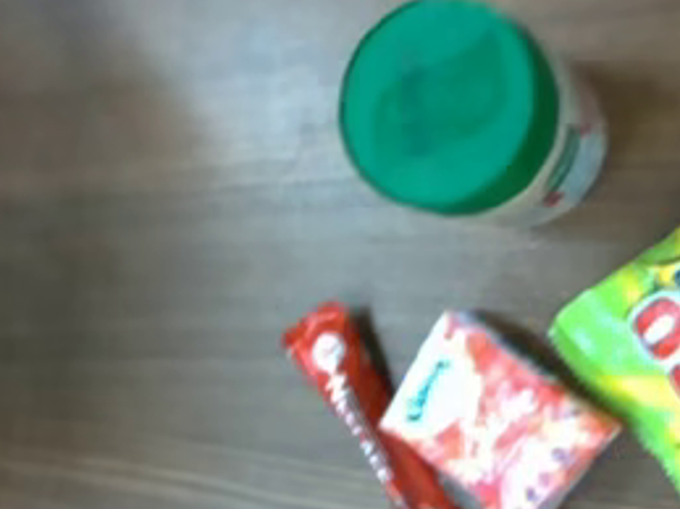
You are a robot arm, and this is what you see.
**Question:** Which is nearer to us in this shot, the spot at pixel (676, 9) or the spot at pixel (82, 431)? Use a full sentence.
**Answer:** Weighing the spot at pixel (676, 9) against the spot at pixel (82, 431) for camera distance, the nearer is the spot at pixel (676, 9).

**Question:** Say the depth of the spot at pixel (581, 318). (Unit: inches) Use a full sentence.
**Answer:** Along the camera's viewing axis, the spot at pixel (581, 318) is 12.0 inches out.

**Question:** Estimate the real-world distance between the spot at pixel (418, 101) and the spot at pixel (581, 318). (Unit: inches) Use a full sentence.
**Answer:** A straight line from the spot at pixel (418, 101) to the spot at pixel (581, 318) would be 4.1 inches long.

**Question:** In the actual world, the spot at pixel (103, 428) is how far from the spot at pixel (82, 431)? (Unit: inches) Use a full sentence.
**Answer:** The distance from the spot at pixel (103, 428) to the spot at pixel (82, 431) is 0.6 inches.

